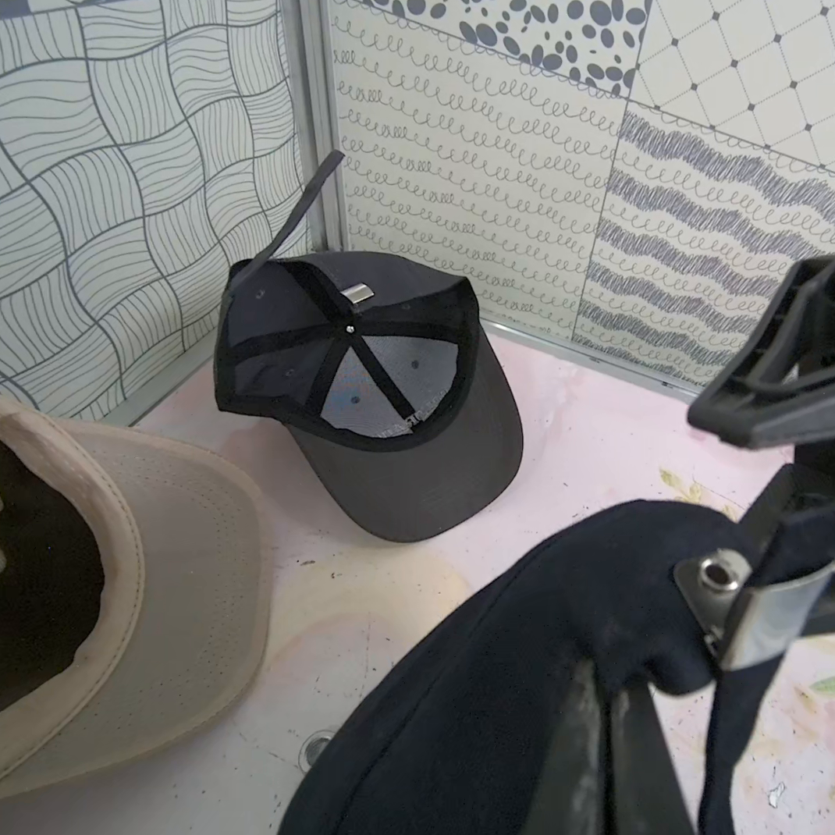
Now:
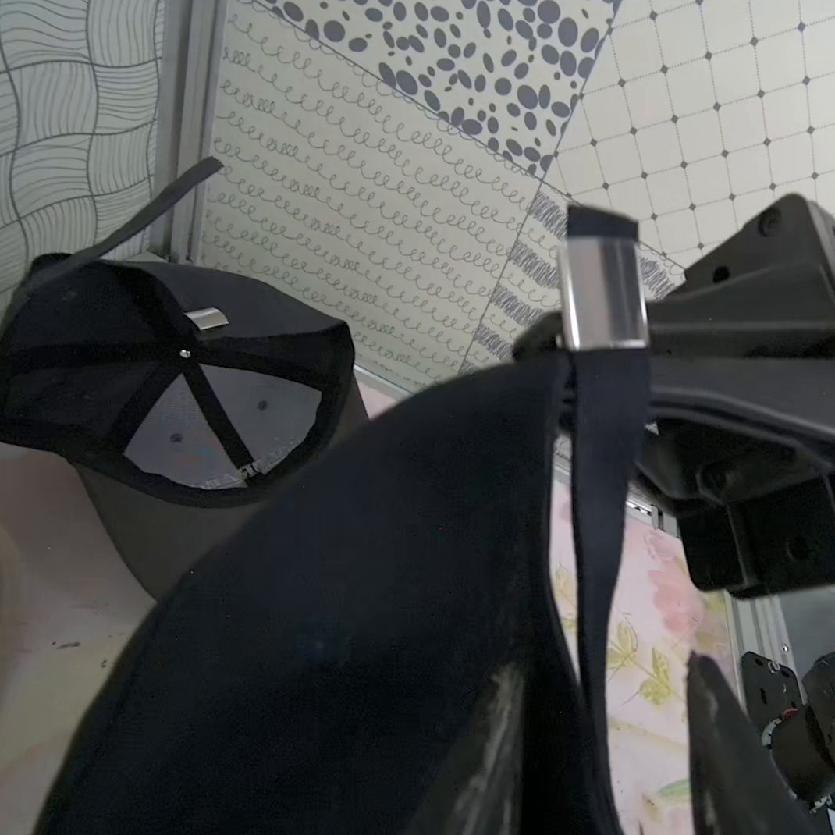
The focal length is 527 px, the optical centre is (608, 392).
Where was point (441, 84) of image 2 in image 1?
[517, 26]
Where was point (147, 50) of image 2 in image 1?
[277, 72]
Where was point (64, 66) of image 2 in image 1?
[222, 104]
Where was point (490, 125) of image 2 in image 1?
[569, 54]
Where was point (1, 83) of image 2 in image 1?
[184, 131]
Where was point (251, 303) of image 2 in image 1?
[390, 274]
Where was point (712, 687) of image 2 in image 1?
on the gripper
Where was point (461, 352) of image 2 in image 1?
[577, 292]
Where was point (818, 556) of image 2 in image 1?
moved
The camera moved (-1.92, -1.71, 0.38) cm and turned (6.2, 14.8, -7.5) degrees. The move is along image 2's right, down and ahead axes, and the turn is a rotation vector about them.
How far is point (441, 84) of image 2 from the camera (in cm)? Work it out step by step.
Match in image 1: (517, 26)
Lens distortion: small, but non-square pixels can throw off triangulation
Estimated depth ≈ 51.0 cm
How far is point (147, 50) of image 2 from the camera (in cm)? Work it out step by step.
Match in image 1: (277, 72)
Lens distortion: small, but non-square pixels can throw off triangulation
Estimated depth ≈ 47.0 cm
